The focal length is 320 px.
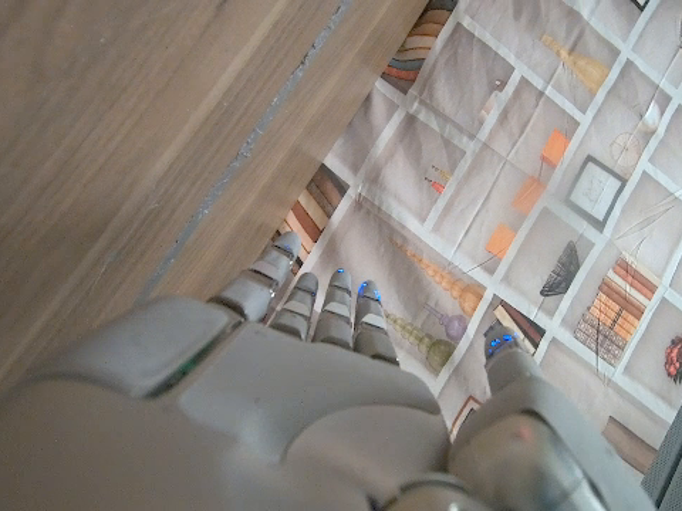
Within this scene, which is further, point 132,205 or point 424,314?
point 424,314

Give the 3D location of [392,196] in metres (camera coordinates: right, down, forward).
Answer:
(0.097, -0.098, 0.570)

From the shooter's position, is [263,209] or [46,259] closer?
[46,259]

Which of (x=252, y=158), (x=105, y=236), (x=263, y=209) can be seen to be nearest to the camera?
(x=105, y=236)

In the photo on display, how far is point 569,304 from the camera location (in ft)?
1.80

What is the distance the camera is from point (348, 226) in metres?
0.57

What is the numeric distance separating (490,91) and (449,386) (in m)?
0.50

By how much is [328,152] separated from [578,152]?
467mm

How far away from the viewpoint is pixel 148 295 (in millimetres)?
309

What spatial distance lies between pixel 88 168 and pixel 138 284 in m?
0.13

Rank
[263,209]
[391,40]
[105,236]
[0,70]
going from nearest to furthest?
[0,70], [105,236], [263,209], [391,40]

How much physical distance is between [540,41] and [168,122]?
26.23 inches

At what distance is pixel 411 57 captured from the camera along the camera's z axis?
586 millimetres

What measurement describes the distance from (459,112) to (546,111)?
0.541 ft

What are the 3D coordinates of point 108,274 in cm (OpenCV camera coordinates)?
(-16.2, 1.3, 24.6)

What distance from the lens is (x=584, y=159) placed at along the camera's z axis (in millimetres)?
555

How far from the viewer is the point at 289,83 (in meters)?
0.31

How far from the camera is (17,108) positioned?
0.14m

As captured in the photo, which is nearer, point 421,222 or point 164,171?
point 164,171

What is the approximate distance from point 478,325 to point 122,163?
53.8cm

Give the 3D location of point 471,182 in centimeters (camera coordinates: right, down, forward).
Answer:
(24.3, -12.5, 56.7)

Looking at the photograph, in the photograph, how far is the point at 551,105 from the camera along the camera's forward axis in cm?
55.9

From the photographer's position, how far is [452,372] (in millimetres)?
549
